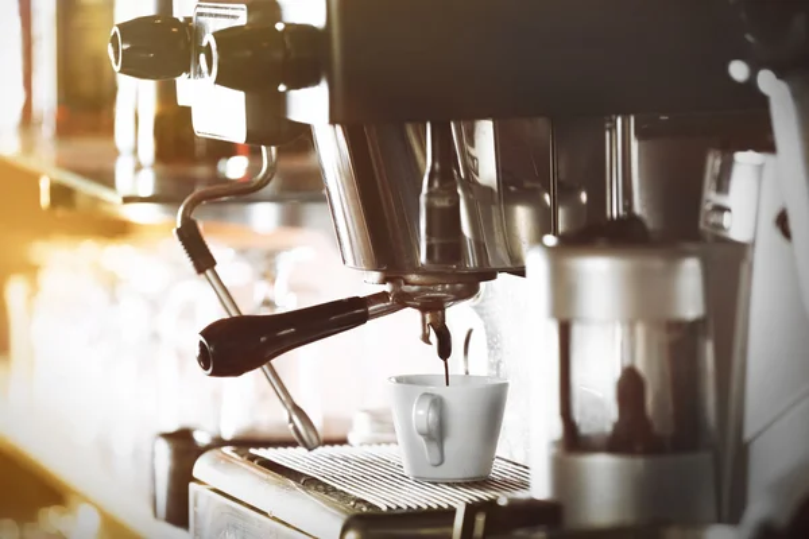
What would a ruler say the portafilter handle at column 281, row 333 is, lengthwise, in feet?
approx. 0.4 ft
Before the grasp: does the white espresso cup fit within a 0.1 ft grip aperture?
no
